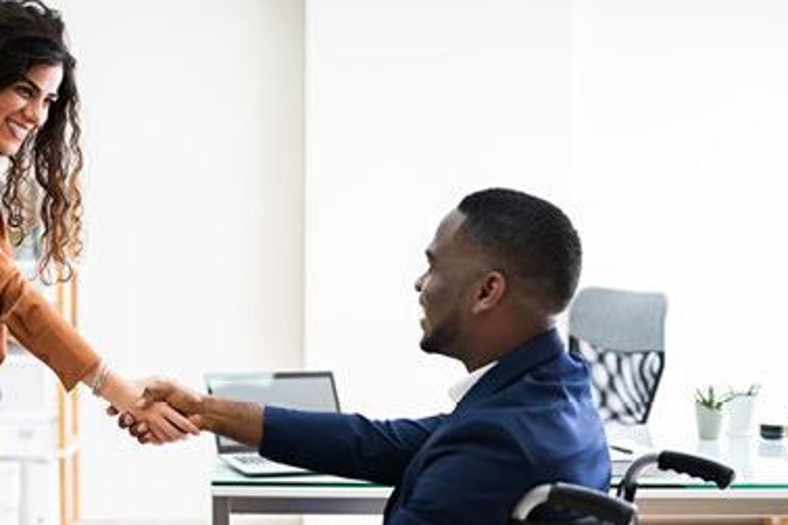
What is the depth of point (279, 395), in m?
2.727
